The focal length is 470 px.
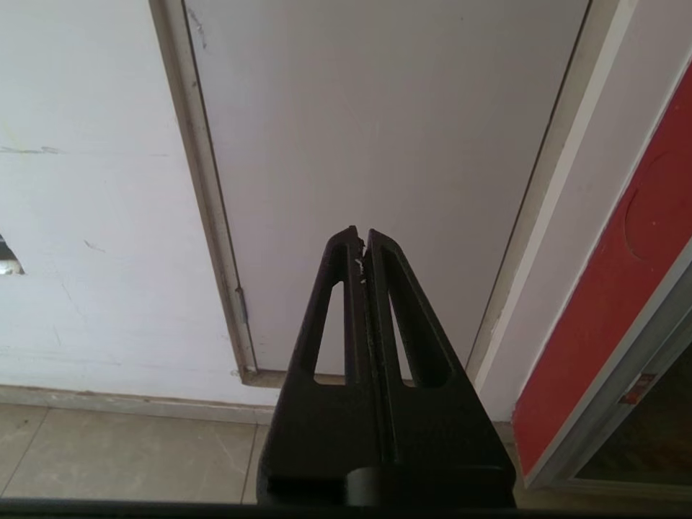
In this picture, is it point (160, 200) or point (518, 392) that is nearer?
point (160, 200)

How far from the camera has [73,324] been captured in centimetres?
101.5

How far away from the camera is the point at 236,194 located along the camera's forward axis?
0.798 m

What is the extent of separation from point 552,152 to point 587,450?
554 mm

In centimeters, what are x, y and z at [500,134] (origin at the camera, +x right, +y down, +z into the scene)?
(22.5, -18.3, 70.4)

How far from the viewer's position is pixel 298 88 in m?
0.671

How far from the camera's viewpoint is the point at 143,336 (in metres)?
1.028

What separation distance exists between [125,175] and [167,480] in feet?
2.539

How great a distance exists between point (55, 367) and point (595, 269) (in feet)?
3.984

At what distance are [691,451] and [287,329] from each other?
786 millimetres

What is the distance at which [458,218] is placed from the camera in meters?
0.810

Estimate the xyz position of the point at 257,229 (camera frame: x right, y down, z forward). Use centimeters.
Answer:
(-16.1, -5.5, 84.7)

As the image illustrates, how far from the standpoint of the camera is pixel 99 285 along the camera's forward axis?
3.023 ft

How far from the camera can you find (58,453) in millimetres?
1157

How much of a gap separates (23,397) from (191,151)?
97.9 centimetres

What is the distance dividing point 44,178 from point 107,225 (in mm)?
124

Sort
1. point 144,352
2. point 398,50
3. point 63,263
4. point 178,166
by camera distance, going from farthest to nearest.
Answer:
point 144,352
point 63,263
point 178,166
point 398,50

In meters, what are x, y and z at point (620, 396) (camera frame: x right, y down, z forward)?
(0.430, 0.216, 0.760)

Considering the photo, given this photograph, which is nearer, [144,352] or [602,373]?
[602,373]

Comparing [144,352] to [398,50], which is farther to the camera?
[144,352]

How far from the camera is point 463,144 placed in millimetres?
717

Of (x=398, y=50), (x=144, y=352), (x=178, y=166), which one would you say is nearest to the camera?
(x=398, y=50)

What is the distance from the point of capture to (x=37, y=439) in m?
1.182
